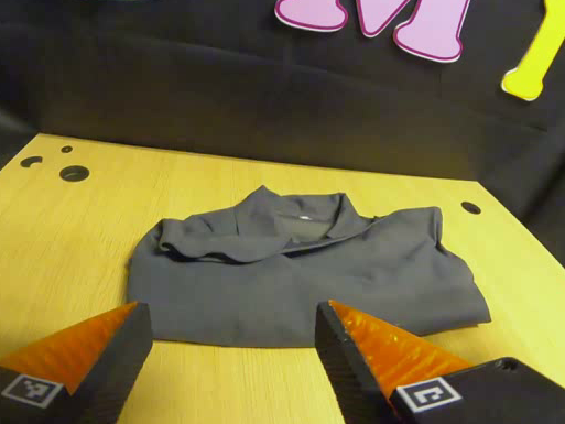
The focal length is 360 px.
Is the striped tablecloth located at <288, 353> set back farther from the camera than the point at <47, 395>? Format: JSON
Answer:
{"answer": null}
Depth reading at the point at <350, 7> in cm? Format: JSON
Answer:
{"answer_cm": 46.4}
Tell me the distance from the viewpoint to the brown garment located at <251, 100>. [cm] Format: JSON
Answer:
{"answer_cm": null}
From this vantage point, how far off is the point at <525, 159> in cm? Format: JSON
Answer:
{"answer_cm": 78.8}
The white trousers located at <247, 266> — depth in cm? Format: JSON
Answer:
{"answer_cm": null}
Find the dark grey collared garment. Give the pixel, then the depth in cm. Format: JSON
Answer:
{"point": [294, 276], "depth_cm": 48.8}
